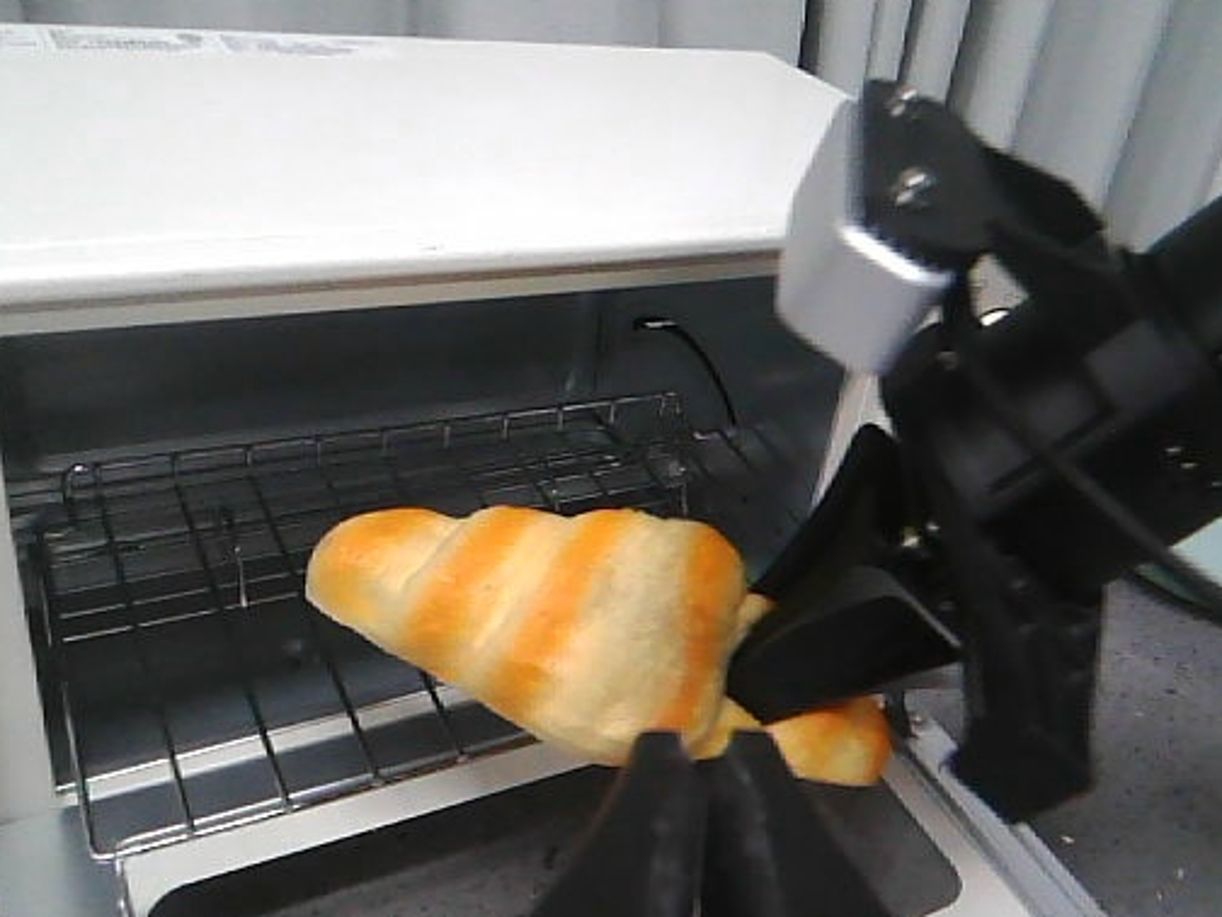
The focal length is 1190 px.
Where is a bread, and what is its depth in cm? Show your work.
Position in the image: (592, 624)
Opposite edges: (359, 630), (737, 639)
Span in pixels = √((737 − 359)² + (639 − 630)²) = 378 px
Actual span ≈ 9.1 cm
Distance = focal length × actual span ÷ span in pixels = 1190 × 9.1 ÷ 378 = 28.6 cm
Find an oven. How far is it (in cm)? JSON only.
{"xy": [263, 294], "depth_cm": 27.8}
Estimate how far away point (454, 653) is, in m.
0.28
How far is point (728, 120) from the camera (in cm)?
42.3
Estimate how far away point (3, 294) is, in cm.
24.8
